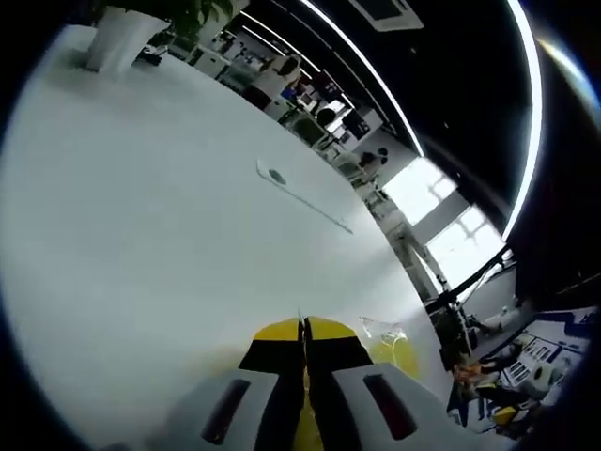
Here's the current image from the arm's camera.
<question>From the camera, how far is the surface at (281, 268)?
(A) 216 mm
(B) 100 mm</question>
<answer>A</answer>
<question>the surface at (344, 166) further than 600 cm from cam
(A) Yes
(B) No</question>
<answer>B</answer>
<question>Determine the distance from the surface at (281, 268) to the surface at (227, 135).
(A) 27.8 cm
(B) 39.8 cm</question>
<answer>A</answer>
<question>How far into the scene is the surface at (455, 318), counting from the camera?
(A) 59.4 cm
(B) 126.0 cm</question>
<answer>A</answer>
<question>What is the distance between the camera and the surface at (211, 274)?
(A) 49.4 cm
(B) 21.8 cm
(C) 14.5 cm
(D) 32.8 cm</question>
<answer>C</answer>
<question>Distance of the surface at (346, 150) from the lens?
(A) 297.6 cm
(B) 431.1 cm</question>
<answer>A</answer>
